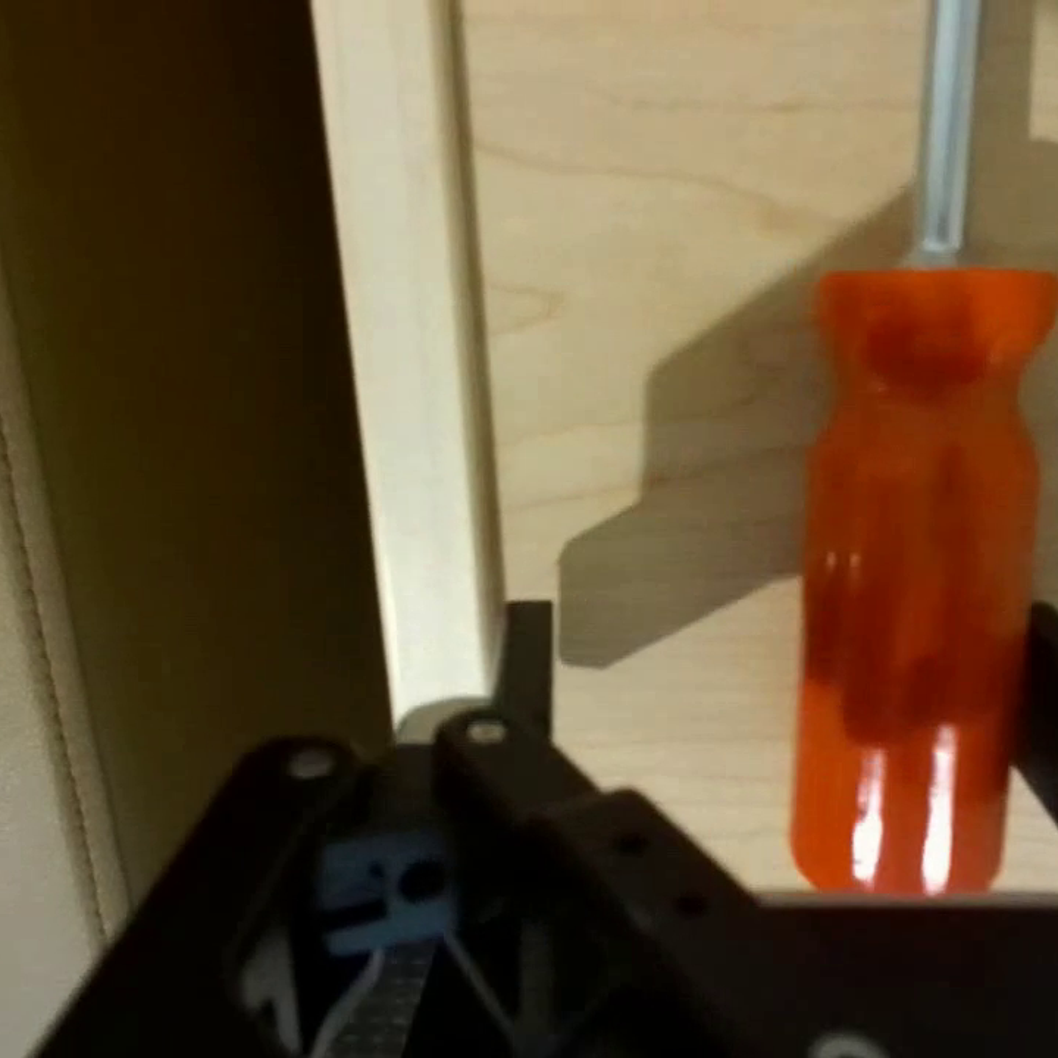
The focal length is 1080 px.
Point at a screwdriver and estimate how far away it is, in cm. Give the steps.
Position in the image: (923, 487)
Edges: (816, 441), (1033, 452)
Apparent span = sqrt((1033 - 816)^2 + (452 - 441)^2) = 217 px
Real span ≈ 2.7 cm
Depth = focal length * real span / apparent span = 1080 * 2.7 / 217 = 13.4 cm
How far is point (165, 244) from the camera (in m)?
0.263
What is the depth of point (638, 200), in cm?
14.7
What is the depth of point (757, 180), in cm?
14.5
